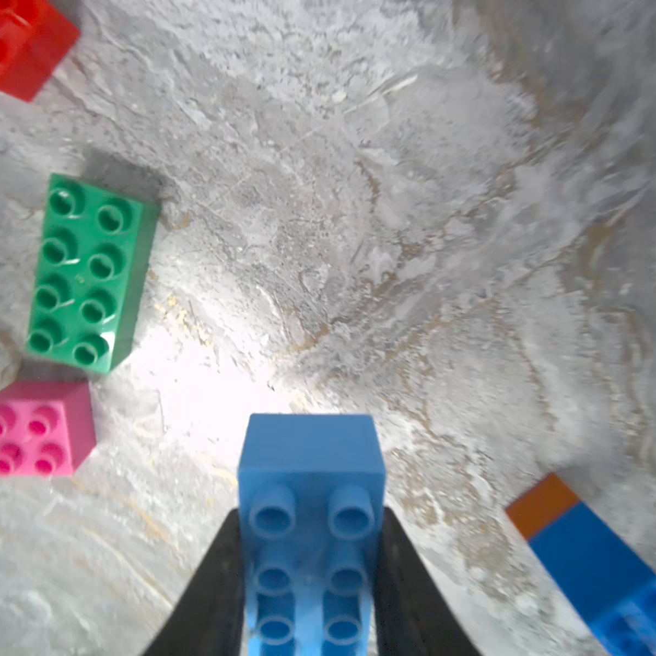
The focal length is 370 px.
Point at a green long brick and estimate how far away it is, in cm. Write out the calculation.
Position in the image: (98, 230)
Edges: (70, 364), (106, 190)
Size in pixels = √((106 - 70)² + (364 - 190)²) = 178 px
True size ≈ 6.1 cm
Distance from the camera = focal length × true size / size in pixels = 370 × 6.1 / 178 = 12.7 cm
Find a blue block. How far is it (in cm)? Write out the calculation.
Position in the image: (313, 463)
Edges: (241, 535), (379, 535)
Size in pixels = 379 - 241 = 138 px
True size ≈ 3.0 cm
Distance from the camera = focal length × true size / size in pixels = 370 × 3.0 / 138 = 8.0 cm
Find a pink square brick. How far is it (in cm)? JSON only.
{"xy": [40, 431], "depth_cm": 14.5}
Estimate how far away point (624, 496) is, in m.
0.201
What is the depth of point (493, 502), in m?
0.196
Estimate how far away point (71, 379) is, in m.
0.162
